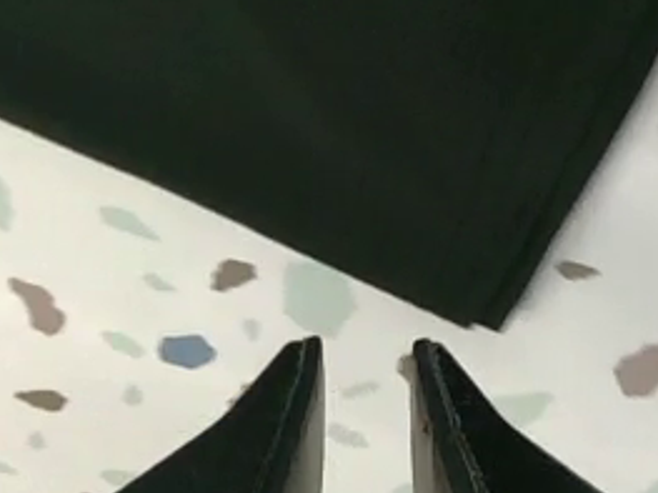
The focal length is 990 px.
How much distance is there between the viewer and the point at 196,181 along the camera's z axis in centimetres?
22.8

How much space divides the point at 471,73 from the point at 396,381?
0.089 meters

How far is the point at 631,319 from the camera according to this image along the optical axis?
0.223 meters

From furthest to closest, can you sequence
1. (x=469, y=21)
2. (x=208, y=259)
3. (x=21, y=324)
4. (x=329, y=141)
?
(x=21, y=324) → (x=208, y=259) → (x=329, y=141) → (x=469, y=21)

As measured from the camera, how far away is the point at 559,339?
0.758ft

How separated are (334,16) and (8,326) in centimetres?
13.5

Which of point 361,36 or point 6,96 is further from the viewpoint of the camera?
point 6,96

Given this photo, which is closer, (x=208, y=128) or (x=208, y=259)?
(x=208, y=128)

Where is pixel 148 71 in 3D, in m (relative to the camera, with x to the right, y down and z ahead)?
(-0.039, -0.038, 0.214)

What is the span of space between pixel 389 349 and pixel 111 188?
78mm

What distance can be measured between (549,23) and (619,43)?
14 mm

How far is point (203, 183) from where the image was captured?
8.97 inches

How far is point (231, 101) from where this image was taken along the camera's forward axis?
213 millimetres

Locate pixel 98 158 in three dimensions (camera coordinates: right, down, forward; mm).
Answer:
(-53, -20, 230)

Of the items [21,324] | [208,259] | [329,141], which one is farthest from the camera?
[21,324]

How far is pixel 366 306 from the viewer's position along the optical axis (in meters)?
0.239

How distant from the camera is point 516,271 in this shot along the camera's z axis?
222 millimetres

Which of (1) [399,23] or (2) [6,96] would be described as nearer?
(1) [399,23]

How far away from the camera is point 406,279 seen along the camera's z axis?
9.07 inches

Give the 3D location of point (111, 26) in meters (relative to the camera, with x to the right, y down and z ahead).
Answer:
(-0.046, -0.046, 0.209)

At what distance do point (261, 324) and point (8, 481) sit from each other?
119 mm

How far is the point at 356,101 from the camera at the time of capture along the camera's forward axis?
0.206 metres

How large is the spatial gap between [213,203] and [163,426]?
0.082 metres
